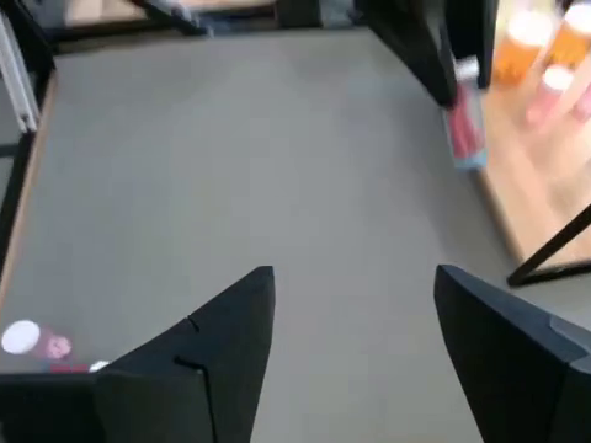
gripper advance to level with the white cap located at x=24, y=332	181 millimeters.
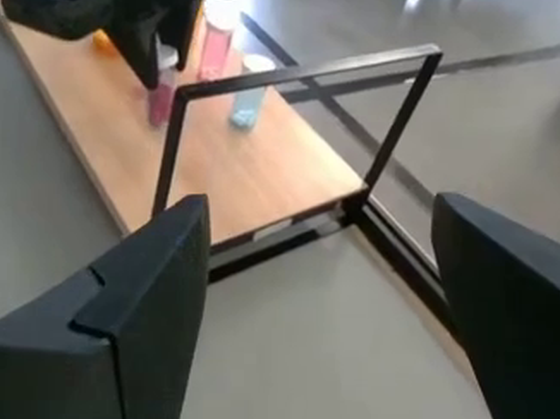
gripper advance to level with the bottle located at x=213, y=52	391 millimeters.
